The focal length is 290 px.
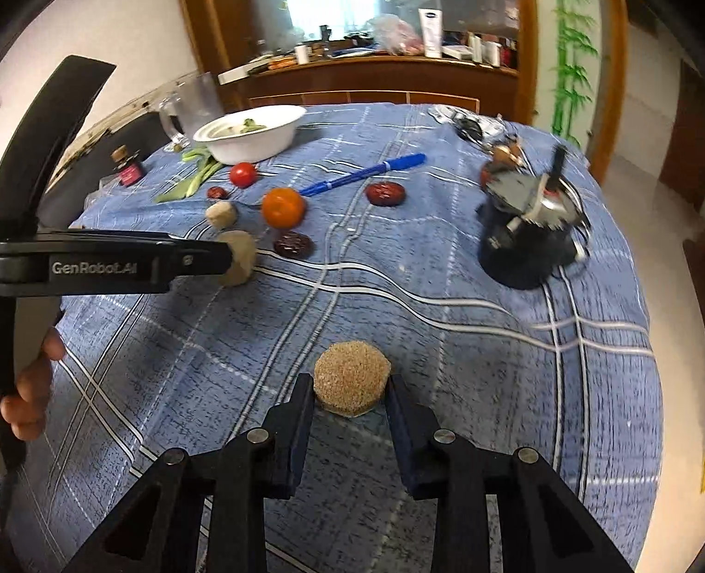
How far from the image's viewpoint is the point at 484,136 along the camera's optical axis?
31.4cm

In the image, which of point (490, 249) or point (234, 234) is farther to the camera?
point (234, 234)

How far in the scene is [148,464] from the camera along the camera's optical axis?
0.10 m

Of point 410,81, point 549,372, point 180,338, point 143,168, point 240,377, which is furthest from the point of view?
point 410,81

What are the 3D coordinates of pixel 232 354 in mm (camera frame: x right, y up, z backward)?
(-70, -39, -151)

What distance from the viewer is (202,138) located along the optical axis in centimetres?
28.3

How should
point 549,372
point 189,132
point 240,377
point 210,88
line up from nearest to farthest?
point 549,372
point 240,377
point 210,88
point 189,132

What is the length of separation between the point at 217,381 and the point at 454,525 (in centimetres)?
13.9

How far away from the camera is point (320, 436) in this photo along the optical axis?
0.12 meters

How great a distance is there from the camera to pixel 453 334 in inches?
5.46

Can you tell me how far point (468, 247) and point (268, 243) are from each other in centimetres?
14.7

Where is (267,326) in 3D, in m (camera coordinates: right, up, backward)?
(-0.050, -0.023, -0.161)

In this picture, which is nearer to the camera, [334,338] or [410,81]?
[334,338]

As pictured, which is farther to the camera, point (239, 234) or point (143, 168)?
point (143, 168)

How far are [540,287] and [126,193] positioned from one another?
63.5cm

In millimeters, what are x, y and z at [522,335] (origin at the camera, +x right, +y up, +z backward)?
(91, -24, -131)

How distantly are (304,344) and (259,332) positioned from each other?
30mm

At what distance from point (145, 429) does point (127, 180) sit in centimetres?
54.8

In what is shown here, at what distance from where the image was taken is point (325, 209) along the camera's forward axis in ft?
0.76

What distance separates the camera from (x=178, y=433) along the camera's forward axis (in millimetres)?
119

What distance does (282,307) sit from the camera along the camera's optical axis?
0.555ft

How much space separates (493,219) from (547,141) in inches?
12.71

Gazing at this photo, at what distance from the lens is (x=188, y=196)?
0.30 m
